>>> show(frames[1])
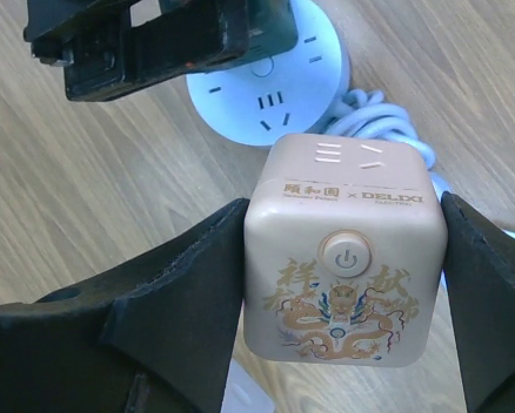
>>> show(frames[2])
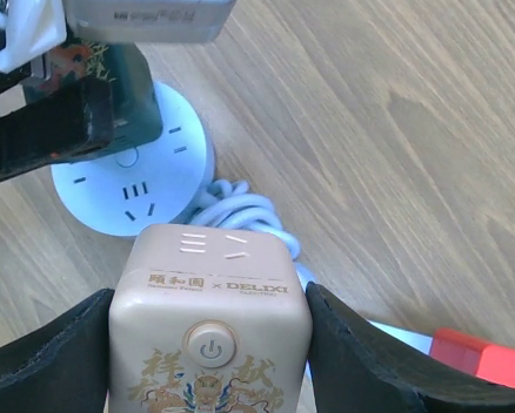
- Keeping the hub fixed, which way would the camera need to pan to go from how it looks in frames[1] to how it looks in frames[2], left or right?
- right
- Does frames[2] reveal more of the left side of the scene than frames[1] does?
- no
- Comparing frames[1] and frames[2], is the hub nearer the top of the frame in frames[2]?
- no
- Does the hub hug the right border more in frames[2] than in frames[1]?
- no
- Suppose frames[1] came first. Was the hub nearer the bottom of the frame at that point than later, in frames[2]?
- no
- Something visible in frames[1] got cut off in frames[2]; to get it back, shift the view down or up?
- down
